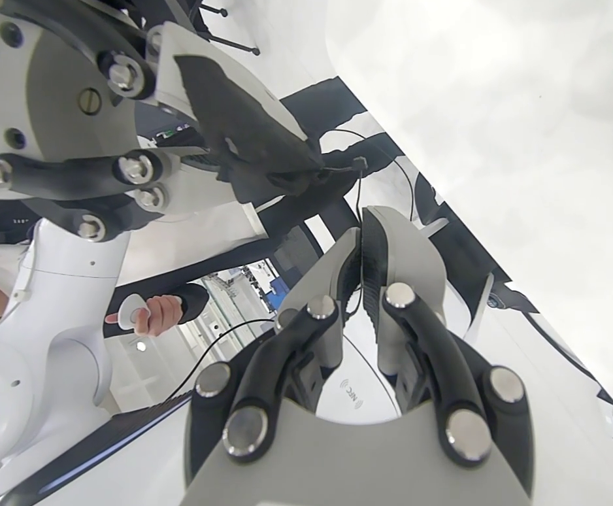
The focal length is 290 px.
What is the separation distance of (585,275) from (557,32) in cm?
23.2

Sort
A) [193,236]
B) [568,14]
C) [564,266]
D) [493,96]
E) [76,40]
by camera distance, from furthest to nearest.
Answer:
[193,236]
[564,266]
[493,96]
[568,14]
[76,40]

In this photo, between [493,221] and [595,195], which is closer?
[595,195]

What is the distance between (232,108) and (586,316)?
0.405m

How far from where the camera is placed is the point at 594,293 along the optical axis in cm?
26.0

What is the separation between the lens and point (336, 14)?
37.3 cm

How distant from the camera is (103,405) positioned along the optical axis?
1.665 ft

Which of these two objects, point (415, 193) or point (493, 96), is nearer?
point (493, 96)

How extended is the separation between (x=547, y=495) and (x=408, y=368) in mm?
3371

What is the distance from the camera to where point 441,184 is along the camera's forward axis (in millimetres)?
374

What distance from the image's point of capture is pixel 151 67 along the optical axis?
0.274 ft

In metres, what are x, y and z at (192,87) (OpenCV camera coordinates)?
(-0.030, -0.045, 0.081)

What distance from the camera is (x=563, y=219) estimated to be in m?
0.246

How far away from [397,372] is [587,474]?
2.535 metres

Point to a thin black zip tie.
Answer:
[361, 163]

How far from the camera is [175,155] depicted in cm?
10.2

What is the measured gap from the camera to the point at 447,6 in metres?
0.234

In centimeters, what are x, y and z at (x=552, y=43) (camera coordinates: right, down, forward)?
(19.0, -16.2, 18.0)
